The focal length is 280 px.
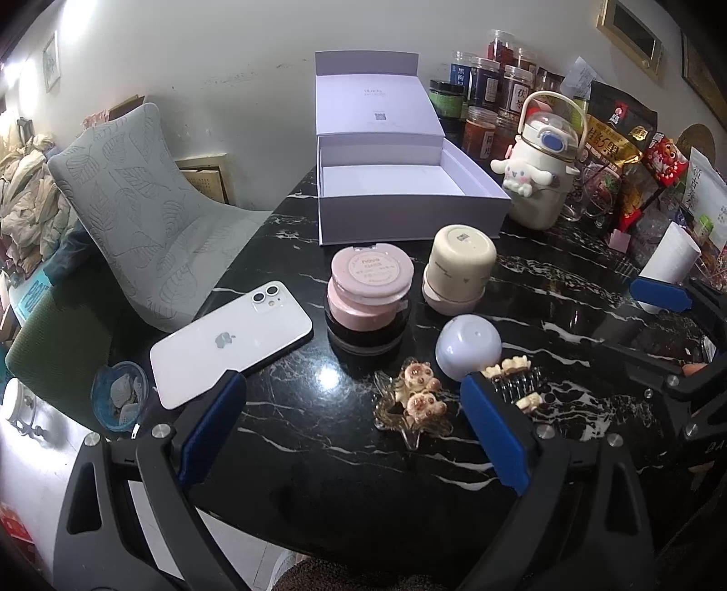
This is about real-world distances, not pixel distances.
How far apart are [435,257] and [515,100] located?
1.527ft

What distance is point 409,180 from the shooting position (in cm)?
41.2

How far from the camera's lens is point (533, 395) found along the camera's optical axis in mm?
141

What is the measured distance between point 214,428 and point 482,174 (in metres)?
0.396

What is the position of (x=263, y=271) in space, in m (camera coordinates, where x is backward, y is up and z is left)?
(-0.277, 0.020, 0.094)

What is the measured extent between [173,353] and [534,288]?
0.364m

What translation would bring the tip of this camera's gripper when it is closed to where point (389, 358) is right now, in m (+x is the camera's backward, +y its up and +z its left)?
(-0.083, -0.017, -0.027)

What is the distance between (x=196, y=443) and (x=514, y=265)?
0.332m

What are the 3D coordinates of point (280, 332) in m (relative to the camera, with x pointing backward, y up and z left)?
(-0.218, -0.033, 0.060)

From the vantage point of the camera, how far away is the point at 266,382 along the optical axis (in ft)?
0.646

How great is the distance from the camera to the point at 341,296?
18.0 cm

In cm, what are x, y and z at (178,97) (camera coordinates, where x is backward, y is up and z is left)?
(-63.5, 65.9, 60.2)

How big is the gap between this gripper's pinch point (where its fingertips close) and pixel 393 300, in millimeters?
61

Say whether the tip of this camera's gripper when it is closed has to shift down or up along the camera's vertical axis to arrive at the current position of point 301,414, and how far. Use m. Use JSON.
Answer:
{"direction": "down", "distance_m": 0.052}

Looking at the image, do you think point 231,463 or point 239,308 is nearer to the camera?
point 231,463

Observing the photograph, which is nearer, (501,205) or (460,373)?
(460,373)

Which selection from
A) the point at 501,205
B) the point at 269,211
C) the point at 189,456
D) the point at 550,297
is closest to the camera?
the point at 189,456

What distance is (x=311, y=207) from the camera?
359mm

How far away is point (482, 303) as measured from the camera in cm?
25.0

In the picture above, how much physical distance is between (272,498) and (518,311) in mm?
266

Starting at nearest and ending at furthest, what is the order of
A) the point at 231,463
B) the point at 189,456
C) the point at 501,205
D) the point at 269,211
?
1. the point at 189,456
2. the point at 231,463
3. the point at 501,205
4. the point at 269,211

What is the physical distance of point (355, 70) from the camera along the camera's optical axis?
18.26 inches

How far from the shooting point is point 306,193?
38.5 cm

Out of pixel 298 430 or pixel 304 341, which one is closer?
pixel 298 430

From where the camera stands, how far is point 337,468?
0.156m

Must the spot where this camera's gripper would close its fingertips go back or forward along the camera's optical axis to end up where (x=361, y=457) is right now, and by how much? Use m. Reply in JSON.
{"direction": "forward", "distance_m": 0.031}

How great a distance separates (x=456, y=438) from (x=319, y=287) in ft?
0.582
